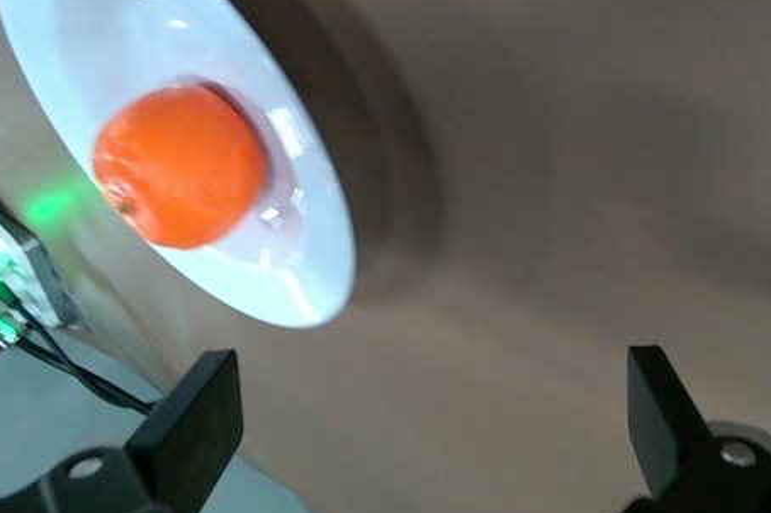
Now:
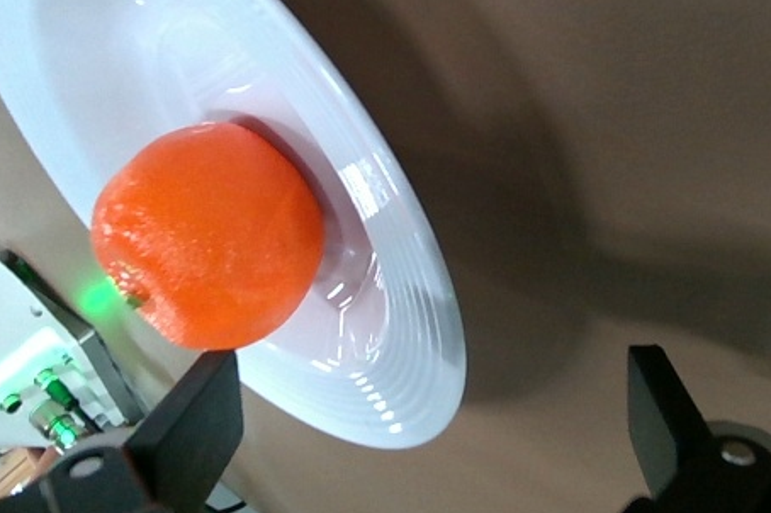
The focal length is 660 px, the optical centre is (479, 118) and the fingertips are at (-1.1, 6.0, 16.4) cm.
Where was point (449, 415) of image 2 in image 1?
[341, 304]
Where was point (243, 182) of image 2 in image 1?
[209, 132]
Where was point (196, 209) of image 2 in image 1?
[175, 149]
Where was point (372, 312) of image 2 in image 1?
[294, 230]
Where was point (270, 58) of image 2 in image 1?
[229, 45]
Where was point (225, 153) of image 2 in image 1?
[196, 110]
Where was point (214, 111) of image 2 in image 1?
[185, 75]
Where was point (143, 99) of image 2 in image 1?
[129, 62]
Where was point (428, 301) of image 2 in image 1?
[333, 224]
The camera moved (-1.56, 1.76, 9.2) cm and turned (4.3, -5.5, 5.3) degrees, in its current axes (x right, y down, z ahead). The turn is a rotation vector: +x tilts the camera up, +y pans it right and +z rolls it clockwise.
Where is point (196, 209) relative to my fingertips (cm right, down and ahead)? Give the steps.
In image 1: (175, 149)
Lens distortion: small
Corrected for the turn = (175, 149) rotated by (-4.3, 5.5, -5.3) degrees = (253, 221)
Disparity in x = 253 - 196 = 57 px
Pixels from centre = 253 - 479 = -226 px
Depth = (focal length * move right - pixels from centre * move ahead) / disparity = (660 * (-1.56) - (-226) * 9.2) / 57 = (-1029.6 - (-2079.2)) / 57 = 1049.6 / 57 = 18.4 cm
Right of the camera = (x - centre x) * depth / focal length = (196 - 479) * 18.4 / 660 = -7.9 cm
Down from the camera = (y - centre y) * depth / focal length = (209 - 118) * 18.4 / 660 = 2.5 cm
From the fingertips = (right, down, depth) - fingertips = (-7.9, 2.5, 18.4) - (-1.1, 6.0, 16.4) = (-6.8, -3.5, 2.0) cm
Would closing now pinch that exact spot? no
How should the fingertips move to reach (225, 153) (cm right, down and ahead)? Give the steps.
In image 1: (196, 110)
Lens distortion: small
Corrected for the turn = (196, 110) rotated by (-4.3, 5.5, -5.3) degrees = (270, 181)
Disparity in x = 270 - 225 = 45 px
Pixels from centre = 270 - 479 = -209 px
Depth = (focal length * move right - pixels from centre * move ahead) / disparity = (660 * (-1.56) - (-209) * 9.2) / 45 = (-1029.6 - (-1922.8)) / 45 = 893.2 / 45 = 19.8 cm
Right of the camera = (x - centre x) * depth / focal length = (225 - 479) * 19.8 / 660 = -7.6 cm
Down from the camera = (y - centre y) * depth / focal length = (153 - 118) * 19.8 / 660 = 1.1 cm
From the fingertips = (right, down, depth) - fingertips = (-7.6, 1.1, 19.8) - (-1.1, 6.0, 16.4) = (-6.5, -4.9, 3.4) cm
Would closing now pinch that exact spot? no
